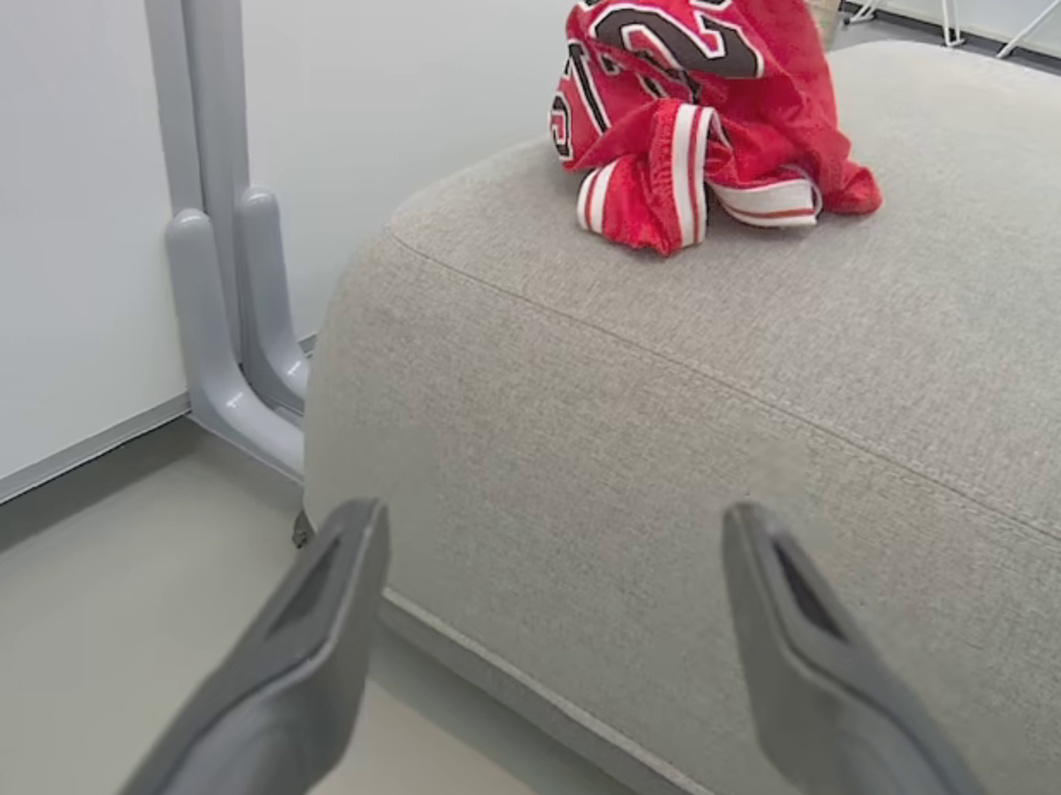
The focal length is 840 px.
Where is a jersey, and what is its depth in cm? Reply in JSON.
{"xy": [700, 95], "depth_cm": 41.3}
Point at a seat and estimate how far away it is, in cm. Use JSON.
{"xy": [891, 406], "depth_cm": 36.3}
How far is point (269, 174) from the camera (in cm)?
70.5
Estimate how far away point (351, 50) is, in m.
0.718
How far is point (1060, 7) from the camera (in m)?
3.378
